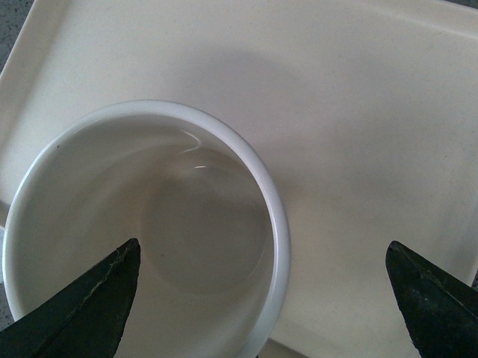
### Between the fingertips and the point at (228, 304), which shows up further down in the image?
In the image, the point at (228, 304) appears further down.

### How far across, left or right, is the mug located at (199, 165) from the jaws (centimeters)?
3.2cm left.

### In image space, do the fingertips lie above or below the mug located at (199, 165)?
The fingertips appear below the mug located at (199, 165) in the picture.

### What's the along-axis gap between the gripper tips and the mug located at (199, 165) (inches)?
Close to 3.3in.

